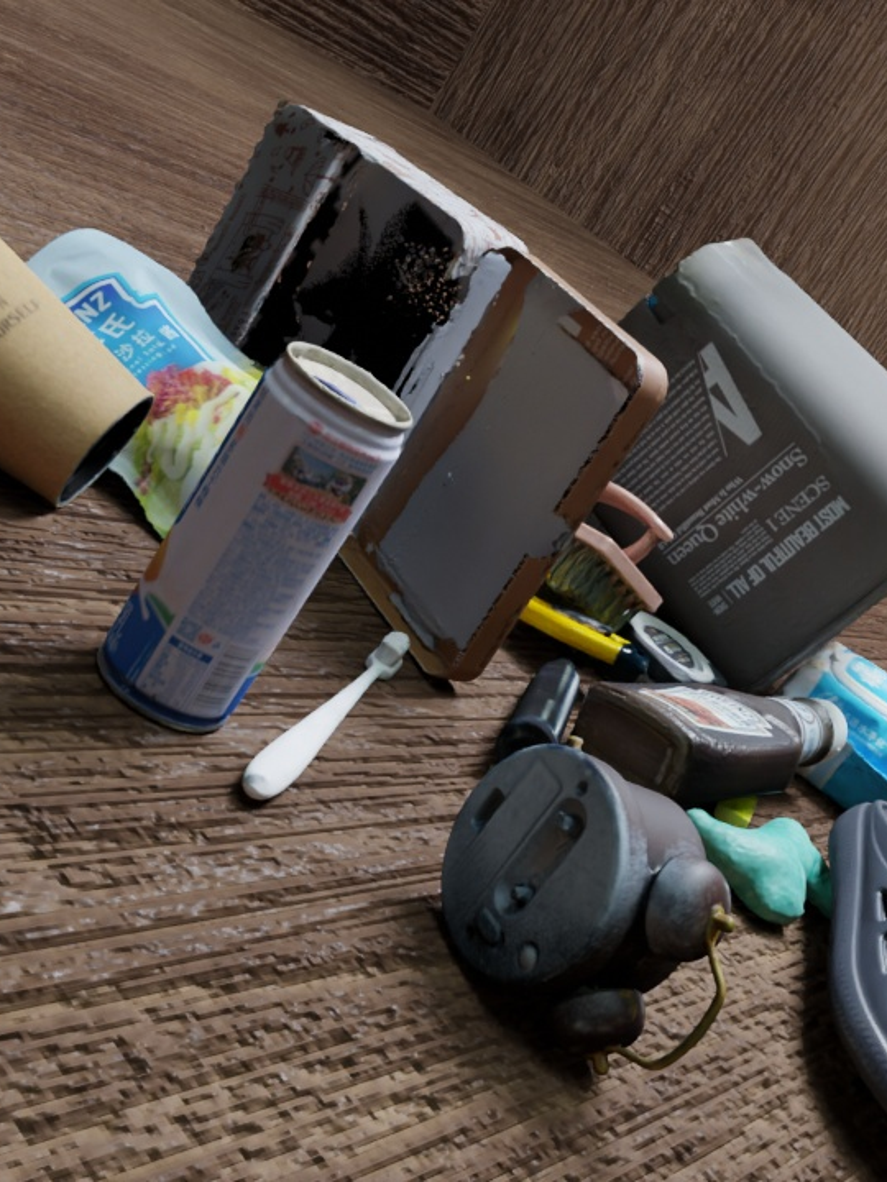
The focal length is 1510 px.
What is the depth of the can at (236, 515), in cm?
52.5
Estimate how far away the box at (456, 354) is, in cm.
74.1
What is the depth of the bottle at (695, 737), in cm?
76.7
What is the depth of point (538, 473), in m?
0.946
